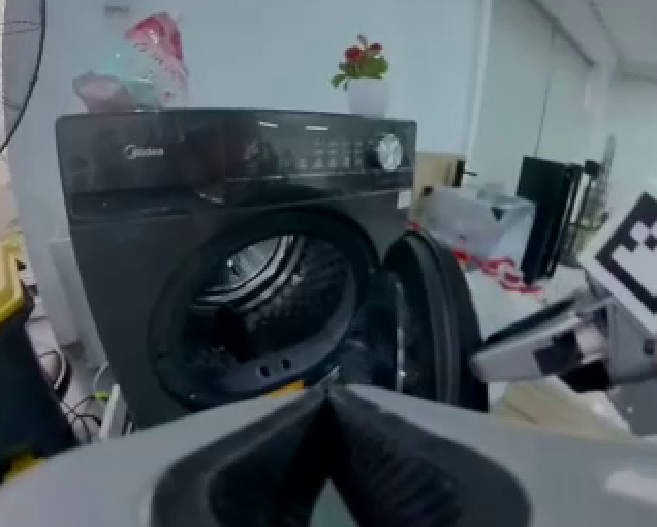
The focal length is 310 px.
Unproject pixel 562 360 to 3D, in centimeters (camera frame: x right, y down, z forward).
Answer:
(16.0, 6.9, 18.4)

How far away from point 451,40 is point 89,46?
5.757ft

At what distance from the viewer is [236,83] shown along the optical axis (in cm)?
97.8

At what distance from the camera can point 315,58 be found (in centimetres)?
109.3

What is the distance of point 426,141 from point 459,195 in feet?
1.177

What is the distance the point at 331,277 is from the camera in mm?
702

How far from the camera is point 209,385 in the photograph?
21.84 inches

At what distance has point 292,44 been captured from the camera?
3.336 ft

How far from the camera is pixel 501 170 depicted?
250.1 centimetres

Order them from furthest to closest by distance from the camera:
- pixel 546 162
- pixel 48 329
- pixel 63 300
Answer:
pixel 546 162
pixel 48 329
pixel 63 300

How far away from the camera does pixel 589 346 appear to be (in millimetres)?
170

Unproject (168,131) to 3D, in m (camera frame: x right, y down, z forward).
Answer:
(-0.192, -0.157, 0.324)

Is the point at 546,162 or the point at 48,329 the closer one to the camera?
the point at 48,329

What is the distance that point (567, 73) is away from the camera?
9.171 feet

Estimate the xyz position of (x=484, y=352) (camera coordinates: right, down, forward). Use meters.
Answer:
(0.122, 0.071, 0.228)

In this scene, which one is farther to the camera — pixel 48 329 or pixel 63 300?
pixel 48 329

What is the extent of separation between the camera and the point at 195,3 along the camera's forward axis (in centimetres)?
77.6

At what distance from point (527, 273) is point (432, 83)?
5.604 feet

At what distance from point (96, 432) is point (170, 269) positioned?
73.0 cm

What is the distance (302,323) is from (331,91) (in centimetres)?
98.5

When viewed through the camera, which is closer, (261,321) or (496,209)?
(261,321)

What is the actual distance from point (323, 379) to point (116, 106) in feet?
2.111

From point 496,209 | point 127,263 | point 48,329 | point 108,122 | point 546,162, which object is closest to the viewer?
point 108,122
